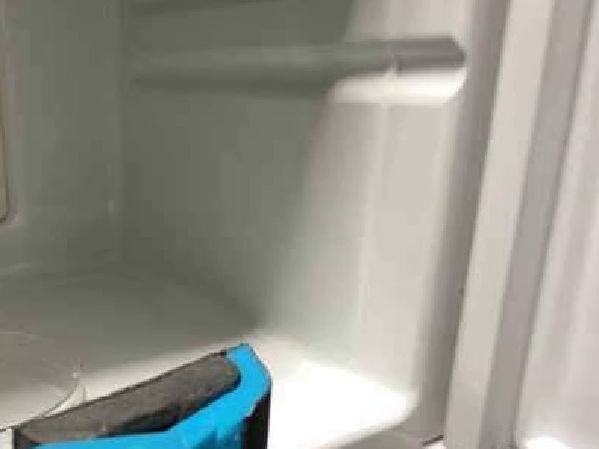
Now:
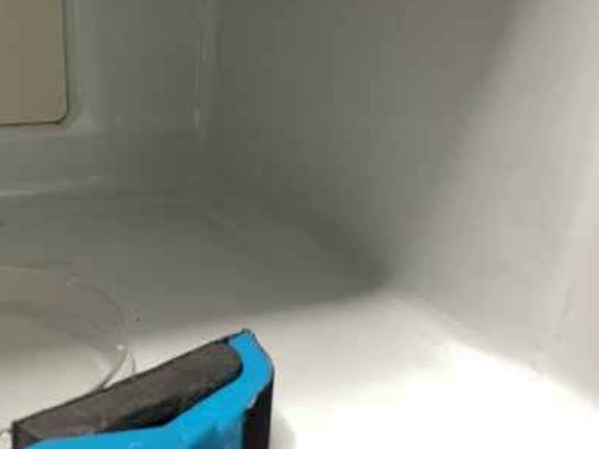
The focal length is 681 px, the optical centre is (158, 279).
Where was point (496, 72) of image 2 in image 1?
[305, 177]
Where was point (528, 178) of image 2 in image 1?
[331, 244]
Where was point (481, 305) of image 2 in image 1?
[317, 331]
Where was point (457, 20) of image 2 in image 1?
[280, 144]
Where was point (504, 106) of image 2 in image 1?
[312, 199]
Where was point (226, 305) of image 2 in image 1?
[145, 348]
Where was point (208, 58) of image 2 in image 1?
[117, 163]
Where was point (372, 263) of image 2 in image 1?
[247, 309]
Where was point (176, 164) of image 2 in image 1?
[97, 245]
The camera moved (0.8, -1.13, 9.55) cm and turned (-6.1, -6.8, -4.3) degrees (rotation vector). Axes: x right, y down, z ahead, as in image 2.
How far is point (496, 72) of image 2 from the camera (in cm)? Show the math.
Match in image 1: (305, 177)
Lens distortion: small
With the camera's turn undone = (305, 177) rotated by (6.1, 6.8, 4.3) degrees = (407, 112)
Shift in x = 407 − 496 = -89 px
Pixels from centre = 407 − 158 = 249 px
Depth = (focal length × move right − pixels from centre × move ahead) / shift = (681 × 0.8 − 249 × 9.55) / (-89) = (544.8 − 2377.95) / (-89) = -1833.15 / (-89) = 20.6 cm
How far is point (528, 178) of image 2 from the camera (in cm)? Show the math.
Match in image 1: (331, 244)
Lens distortion: small
With the camera's turn undone = (331, 244) rotated by (6.1, 6.8, 4.3) degrees = (428, 185)
Shift in x = 428 − 528 = -100 px
Pixels from centre = 428 − 158 = 270 px
Depth = (focal length × move right − pixels from centre × move ahead) / shift = (681 × 0.8 − 270 × 9.55) / (-100) = (544.8 − 2578.5) / (-100) = -2033.7 / (-100) = 20.3 cm
